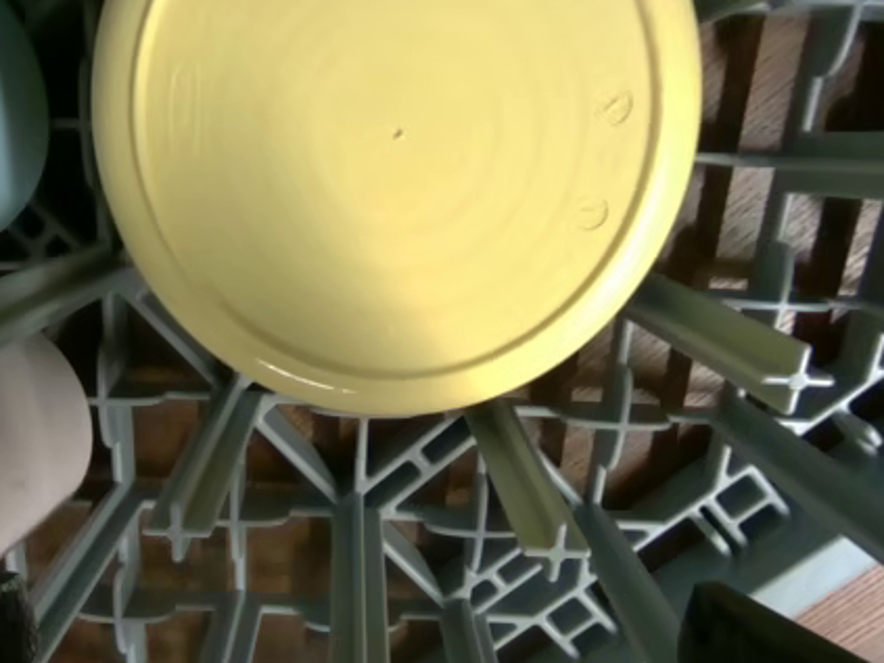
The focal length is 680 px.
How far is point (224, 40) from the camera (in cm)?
10.2
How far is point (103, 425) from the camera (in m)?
0.204
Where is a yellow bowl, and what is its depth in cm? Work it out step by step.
Position in the image: (398, 155)
Edge pixels: (109, 201), (680, 201)
Apparent span = 680 - 109 = 571 px
True span ~ 9.4 cm
Depth = focal length * true span / apparent span = 680 * 9.4 / 571 = 11.2 cm
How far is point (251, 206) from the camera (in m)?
0.110
